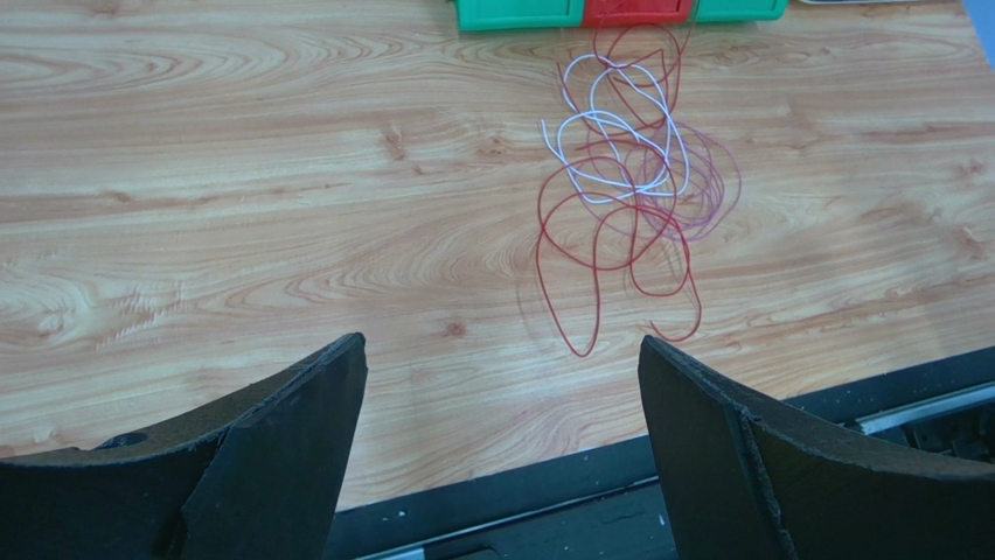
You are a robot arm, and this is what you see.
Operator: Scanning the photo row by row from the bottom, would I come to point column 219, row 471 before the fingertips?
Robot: Yes.
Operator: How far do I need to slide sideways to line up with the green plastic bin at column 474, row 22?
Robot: 3.0 centimetres left, more or less.
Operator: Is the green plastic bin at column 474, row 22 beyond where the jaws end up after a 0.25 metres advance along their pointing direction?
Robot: yes
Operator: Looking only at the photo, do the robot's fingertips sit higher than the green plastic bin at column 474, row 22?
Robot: No.
